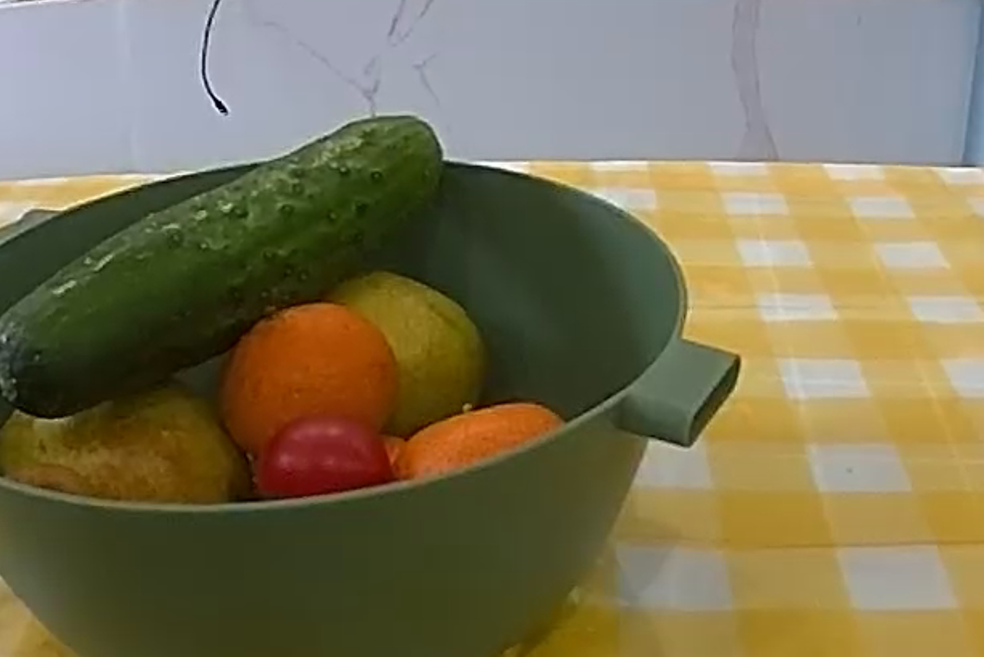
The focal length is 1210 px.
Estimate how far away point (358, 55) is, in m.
1.678
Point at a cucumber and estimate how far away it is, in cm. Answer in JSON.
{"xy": [217, 265], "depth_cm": 28.1}
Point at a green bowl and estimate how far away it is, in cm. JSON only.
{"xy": [296, 604], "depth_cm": 22.6}
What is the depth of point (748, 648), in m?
0.294
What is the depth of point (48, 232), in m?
0.331
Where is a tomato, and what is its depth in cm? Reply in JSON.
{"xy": [321, 457], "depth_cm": 26.1}
